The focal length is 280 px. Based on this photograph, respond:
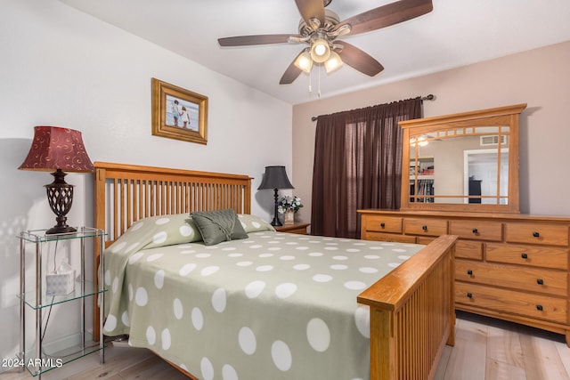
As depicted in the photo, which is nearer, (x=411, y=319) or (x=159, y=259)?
(x=411, y=319)

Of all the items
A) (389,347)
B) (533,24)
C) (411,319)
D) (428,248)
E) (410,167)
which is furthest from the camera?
(410,167)

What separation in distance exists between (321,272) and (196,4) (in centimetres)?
192

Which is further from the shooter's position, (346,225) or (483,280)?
(346,225)

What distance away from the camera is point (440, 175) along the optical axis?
284 cm

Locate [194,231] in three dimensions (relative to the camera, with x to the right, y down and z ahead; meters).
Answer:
(-0.68, 0.32, 2.14)

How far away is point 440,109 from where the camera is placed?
296 cm

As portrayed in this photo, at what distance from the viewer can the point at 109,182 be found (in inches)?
85.0

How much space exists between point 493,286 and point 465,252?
1.00 feet

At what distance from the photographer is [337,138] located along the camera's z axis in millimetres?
3590

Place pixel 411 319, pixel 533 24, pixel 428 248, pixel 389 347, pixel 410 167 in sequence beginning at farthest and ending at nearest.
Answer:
pixel 410 167 → pixel 533 24 → pixel 428 248 → pixel 411 319 → pixel 389 347

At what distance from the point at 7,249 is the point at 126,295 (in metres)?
0.77

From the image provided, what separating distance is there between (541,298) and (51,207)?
3360mm

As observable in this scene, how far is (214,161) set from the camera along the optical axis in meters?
3.01

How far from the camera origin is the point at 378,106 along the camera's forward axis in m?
3.28

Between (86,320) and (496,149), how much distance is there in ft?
11.8

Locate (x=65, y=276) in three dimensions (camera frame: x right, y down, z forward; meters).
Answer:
(-1.27, 0.50, 1.64)

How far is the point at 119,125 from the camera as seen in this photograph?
224 cm

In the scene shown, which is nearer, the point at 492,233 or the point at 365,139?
the point at 492,233

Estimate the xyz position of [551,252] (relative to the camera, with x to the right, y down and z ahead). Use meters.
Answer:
(1.90, 0.44, 2.02)

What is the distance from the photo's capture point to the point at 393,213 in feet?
8.84

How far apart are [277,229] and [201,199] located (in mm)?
888

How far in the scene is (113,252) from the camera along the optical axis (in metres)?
1.88
